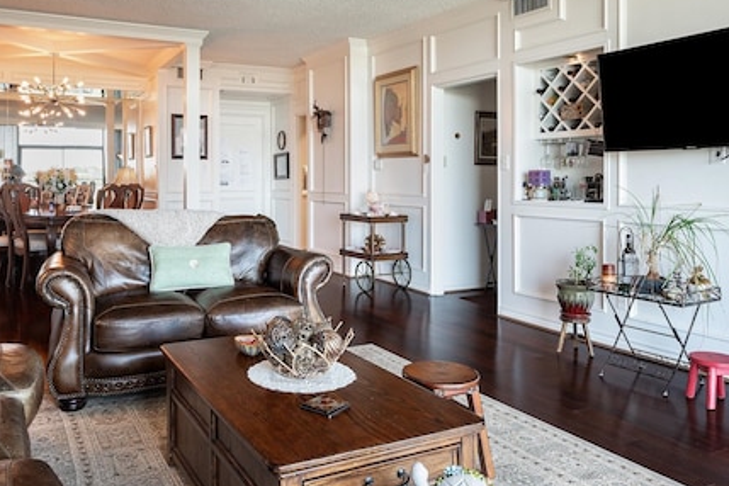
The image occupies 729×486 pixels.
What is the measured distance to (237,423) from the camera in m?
1.75

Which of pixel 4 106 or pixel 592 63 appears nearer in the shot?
pixel 592 63

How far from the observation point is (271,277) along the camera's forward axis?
13.2ft

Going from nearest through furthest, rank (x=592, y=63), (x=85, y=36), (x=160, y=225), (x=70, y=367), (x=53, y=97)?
(x=70, y=367), (x=160, y=225), (x=592, y=63), (x=85, y=36), (x=53, y=97)

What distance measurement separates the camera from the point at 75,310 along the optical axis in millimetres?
3011

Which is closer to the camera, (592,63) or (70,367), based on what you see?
(70,367)

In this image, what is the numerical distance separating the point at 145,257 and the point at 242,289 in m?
0.65

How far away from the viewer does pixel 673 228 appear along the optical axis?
4223 millimetres

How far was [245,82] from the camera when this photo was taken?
867 centimetres

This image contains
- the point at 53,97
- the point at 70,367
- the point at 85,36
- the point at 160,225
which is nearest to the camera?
the point at 70,367

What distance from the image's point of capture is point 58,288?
298cm

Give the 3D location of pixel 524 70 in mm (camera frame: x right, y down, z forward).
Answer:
(1281, -1401, 5432)

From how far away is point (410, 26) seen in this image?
21.7 ft

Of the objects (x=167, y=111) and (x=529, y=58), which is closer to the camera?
(x=529, y=58)

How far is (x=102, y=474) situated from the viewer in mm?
2371

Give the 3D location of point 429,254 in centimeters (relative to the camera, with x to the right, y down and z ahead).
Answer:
(64, 12, 663)

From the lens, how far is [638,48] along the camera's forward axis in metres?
4.33

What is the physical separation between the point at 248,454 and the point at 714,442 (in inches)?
88.9

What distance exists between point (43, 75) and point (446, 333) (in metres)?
7.17

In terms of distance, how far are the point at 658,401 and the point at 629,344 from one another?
40.8 inches

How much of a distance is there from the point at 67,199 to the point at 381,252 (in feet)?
16.5

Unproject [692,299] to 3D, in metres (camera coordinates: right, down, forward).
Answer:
(1.82, 0.32, 3.82)

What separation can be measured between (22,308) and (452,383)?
14.8 ft
